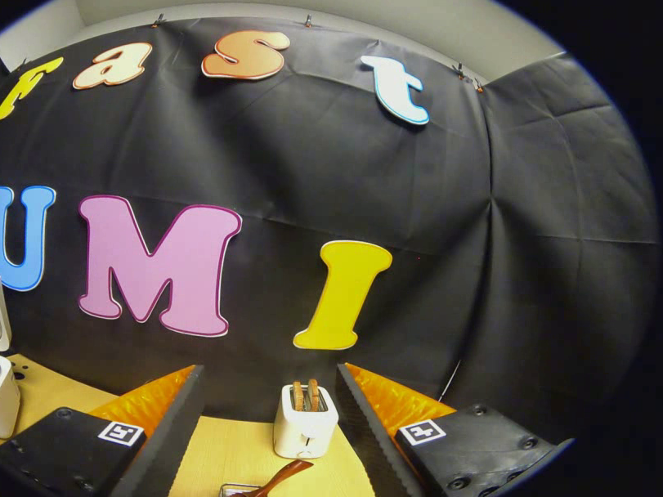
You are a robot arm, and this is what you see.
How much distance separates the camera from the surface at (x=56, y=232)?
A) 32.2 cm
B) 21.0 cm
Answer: A) 32.2 cm
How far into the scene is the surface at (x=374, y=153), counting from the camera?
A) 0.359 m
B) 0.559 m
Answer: B) 0.559 m
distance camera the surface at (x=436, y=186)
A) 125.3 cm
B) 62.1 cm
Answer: B) 62.1 cm
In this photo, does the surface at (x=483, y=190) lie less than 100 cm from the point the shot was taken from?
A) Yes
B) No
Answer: A) Yes
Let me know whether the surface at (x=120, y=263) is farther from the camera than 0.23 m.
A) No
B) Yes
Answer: B) Yes
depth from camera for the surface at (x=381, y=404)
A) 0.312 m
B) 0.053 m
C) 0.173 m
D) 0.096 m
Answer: D) 0.096 m
